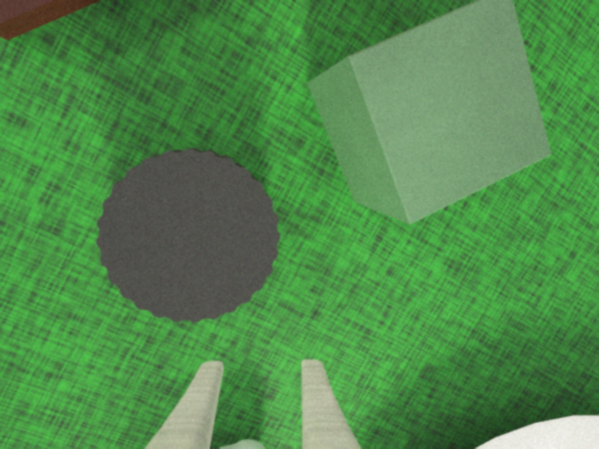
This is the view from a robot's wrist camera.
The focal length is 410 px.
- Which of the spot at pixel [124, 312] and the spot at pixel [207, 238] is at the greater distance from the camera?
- Between the spot at pixel [124, 312] and the spot at pixel [207, 238], the object deeper in the scene is the spot at pixel [124, 312].
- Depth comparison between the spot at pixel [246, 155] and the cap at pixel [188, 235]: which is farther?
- Between the cap at pixel [188, 235] and the spot at pixel [246, 155], the one that lies farther from the camera is the spot at pixel [246, 155].
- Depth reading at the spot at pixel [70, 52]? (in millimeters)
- The image puts the spot at pixel [70, 52] at a depth of 139 mm.
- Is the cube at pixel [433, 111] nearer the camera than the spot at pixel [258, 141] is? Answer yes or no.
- Yes
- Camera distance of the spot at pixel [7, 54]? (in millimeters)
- From the viewpoint of this photo, the spot at pixel [7, 54] is 135 mm away.
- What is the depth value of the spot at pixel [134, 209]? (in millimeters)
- The distance between the lens and the spot at pixel [134, 209] is 122 mm.
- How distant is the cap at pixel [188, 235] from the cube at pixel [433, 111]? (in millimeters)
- The Euclidean distance from the cube at pixel [433, 111] to the cap at pixel [188, 235] measures 82 mm.
